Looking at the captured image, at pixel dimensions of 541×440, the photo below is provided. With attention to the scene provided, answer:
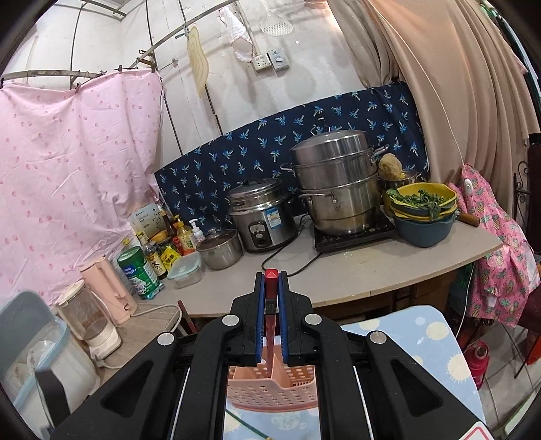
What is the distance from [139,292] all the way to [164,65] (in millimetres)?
1310

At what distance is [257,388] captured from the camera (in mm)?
242

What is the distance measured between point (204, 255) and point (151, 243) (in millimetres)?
365

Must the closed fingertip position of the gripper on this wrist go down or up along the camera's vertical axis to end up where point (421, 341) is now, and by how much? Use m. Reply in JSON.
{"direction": "down", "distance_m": 0.193}

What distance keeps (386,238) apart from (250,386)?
618mm

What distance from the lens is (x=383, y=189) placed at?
2.352 ft

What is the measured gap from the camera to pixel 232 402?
31.2cm

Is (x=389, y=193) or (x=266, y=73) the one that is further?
(x=266, y=73)

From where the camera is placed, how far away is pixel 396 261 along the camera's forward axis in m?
0.520

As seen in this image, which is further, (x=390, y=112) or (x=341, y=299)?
(x=390, y=112)

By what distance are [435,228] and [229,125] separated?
1059 mm

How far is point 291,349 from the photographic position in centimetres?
6.1

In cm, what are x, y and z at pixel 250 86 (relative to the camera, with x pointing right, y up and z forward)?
(-11.7, 75.0, 93.4)

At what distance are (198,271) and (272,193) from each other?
1.384ft

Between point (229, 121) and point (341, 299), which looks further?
point (229, 121)

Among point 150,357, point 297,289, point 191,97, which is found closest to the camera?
point 150,357

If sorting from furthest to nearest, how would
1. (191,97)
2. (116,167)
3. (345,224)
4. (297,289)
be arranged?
(191,97), (116,167), (345,224), (297,289)

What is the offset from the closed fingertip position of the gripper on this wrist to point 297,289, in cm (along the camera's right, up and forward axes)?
(7.0, -13.9, 44.1)

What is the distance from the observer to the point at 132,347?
443 millimetres

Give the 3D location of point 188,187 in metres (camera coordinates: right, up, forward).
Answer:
(-0.472, 0.226, 1.102)

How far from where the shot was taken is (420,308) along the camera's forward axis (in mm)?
372

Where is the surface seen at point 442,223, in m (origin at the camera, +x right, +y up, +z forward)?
(0.483, 0.012, 0.448)

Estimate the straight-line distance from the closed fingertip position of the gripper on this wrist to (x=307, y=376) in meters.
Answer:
0.311

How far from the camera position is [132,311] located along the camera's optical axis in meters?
0.617

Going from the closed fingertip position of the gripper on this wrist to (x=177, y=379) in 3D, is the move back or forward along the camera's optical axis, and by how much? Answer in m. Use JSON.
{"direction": "back", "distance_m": 0.079}

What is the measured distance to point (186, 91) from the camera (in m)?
0.974

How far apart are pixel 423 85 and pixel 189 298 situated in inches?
51.20
